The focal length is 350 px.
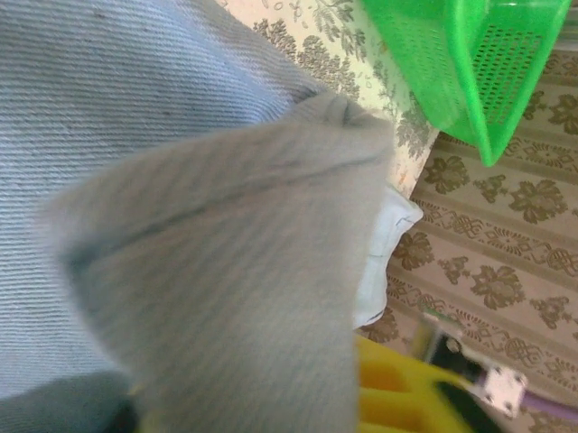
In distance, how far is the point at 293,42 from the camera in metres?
0.246

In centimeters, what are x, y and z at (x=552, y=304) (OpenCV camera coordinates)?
(35.6, 12.0, 47.7)

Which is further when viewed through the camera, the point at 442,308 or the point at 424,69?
the point at 442,308

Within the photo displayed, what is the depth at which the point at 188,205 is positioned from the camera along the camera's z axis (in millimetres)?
75

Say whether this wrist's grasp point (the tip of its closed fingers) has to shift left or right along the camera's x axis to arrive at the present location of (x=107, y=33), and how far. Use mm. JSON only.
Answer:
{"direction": "left", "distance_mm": 64}

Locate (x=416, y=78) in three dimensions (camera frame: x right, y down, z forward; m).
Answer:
(0.125, -0.140, 0.351)

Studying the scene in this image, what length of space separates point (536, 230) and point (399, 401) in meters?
0.558

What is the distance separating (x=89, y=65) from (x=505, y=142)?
0.505 meters

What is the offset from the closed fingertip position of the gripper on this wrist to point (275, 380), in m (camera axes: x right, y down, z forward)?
(-0.005, -0.004, -0.028)

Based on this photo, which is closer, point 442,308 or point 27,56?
point 27,56

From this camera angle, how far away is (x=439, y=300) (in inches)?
21.85

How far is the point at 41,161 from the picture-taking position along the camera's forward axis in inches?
4.52

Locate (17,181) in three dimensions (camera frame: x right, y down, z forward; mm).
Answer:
(-88, -11, 111)

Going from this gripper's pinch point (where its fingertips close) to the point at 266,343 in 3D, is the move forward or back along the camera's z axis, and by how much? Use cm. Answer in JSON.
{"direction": "back", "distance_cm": 2.6}

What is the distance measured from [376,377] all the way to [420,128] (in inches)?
18.32

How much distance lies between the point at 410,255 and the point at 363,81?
0.352 m

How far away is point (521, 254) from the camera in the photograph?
50.8 cm

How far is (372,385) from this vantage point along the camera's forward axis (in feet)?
0.239

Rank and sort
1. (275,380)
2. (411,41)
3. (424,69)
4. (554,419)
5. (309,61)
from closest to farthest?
(275,380)
(309,61)
(411,41)
(424,69)
(554,419)

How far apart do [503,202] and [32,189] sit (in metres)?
0.586

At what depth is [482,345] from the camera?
1.675 ft

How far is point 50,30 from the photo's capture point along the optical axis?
0.363 ft

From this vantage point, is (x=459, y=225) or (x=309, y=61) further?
(x=459, y=225)

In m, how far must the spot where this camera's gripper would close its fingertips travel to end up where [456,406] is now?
0.045

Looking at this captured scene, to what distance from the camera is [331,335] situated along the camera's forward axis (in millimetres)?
74

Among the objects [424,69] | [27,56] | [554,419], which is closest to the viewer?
[27,56]

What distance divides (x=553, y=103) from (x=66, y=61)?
63.6cm
